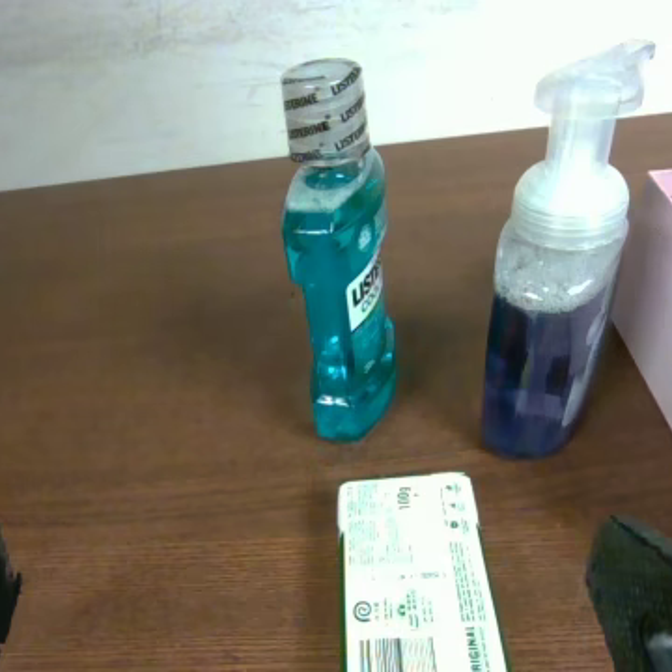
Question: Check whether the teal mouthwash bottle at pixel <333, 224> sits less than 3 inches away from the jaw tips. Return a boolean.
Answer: false

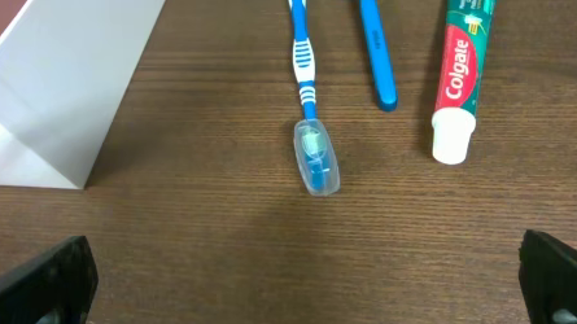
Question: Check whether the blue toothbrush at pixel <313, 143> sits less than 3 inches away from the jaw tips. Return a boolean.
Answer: false

